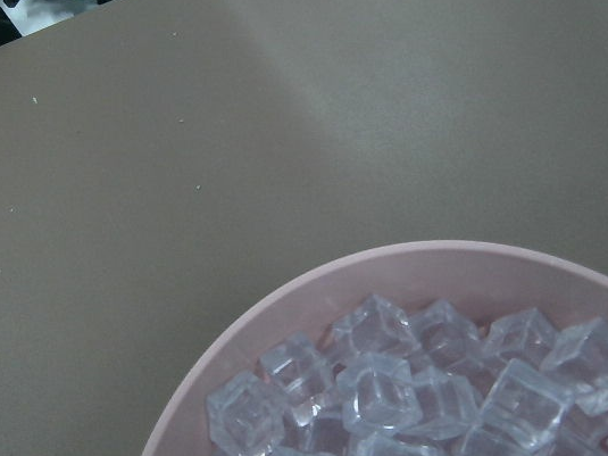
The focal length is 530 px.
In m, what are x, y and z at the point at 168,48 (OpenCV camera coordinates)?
(-0.101, -0.135, 0.401)

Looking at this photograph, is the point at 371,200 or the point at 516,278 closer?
the point at 516,278

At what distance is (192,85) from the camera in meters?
0.38

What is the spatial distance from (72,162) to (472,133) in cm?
26.3

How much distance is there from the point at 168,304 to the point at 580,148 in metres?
0.26

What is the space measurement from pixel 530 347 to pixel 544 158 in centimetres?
16.2

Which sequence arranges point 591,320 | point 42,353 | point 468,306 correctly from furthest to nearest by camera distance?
point 42,353 > point 468,306 > point 591,320

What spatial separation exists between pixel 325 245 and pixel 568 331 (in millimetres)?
147

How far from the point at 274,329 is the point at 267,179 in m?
0.16

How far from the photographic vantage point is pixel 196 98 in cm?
37.2

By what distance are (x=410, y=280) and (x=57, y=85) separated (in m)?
0.33

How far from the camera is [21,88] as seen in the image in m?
0.40

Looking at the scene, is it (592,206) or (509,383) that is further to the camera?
(592,206)

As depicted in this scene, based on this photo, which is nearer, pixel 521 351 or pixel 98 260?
pixel 521 351

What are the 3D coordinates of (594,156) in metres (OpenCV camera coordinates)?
(0.171, -0.042, 0.311)

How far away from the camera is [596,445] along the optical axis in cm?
17.9

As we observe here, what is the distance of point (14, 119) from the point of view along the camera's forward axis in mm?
385

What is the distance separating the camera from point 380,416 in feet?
0.61

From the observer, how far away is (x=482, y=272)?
18.7 cm

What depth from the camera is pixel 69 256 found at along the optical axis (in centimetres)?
32.3

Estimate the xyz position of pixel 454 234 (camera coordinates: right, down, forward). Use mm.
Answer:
(85, 4, 299)

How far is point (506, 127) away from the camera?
32.9cm

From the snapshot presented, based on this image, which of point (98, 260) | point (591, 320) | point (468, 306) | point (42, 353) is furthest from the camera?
point (98, 260)
